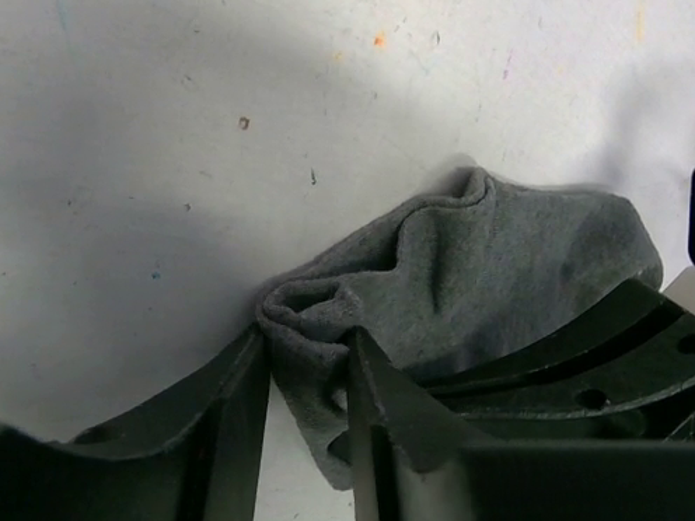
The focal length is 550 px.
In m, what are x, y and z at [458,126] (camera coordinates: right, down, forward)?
(0.035, -0.042, 0.175)

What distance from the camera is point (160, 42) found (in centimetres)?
10.6

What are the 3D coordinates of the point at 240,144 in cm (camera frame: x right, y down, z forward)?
(-2.5, -2.7, 12.7)

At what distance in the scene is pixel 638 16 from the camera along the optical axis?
0.22 metres

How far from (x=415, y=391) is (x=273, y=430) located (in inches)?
3.49

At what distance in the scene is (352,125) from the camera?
0.480 feet

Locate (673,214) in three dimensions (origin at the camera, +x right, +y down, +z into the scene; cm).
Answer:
(19.8, -2.8, 33.8)

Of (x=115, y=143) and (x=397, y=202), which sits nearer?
(x=115, y=143)

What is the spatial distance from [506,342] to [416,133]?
0.10 metres

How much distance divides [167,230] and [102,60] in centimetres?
3.8

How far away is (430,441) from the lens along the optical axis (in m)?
0.07

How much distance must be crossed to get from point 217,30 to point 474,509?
0.11 m

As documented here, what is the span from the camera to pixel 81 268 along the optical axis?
0.11 m

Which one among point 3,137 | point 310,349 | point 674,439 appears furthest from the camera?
point 674,439

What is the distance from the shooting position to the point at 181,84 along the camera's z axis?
11.2cm

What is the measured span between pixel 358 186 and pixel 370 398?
0.08 metres

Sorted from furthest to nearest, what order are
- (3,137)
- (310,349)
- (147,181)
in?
(310,349) → (147,181) → (3,137)

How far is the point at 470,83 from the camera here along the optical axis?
171 millimetres

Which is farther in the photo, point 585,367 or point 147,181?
point 585,367

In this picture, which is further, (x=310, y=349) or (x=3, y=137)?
(x=310, y=349)

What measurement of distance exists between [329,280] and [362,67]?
0.187ft

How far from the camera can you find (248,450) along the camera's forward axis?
0.11 meters

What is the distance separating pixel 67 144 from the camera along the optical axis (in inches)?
4.02
